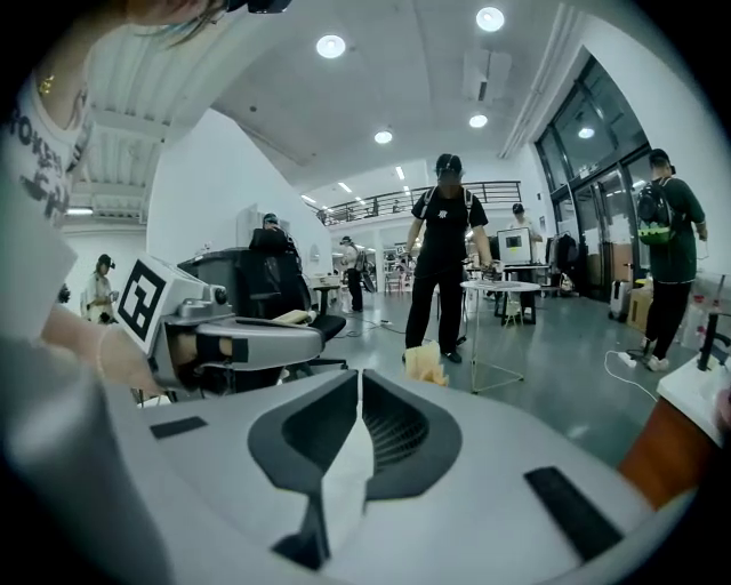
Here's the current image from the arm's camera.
Calculate the distance from pixel <250, 165> to the small white table located at <505, 287>.
I get 381 cm.
Calculate the distance from pixel <492, 331> to pixel <243, 278>.
I get 252 cm.
Calculate the distance from pixel <399, 173> to pixel <315, 272>.
I get 521 cm.
Calculate the distance from pixel <305, 288> to pixel <284, 290>.
I get 22 cm.
Is the small white table located at <505, 287> farther from the camera than pixel <243, 278>, or is it the other way around?
Pixel <243, 278> is the farther one.
Ranking pixel <305, 288> and pixel <250, 165> by distance from the camera, which comes out farther?
I think pixel <250, 165>.
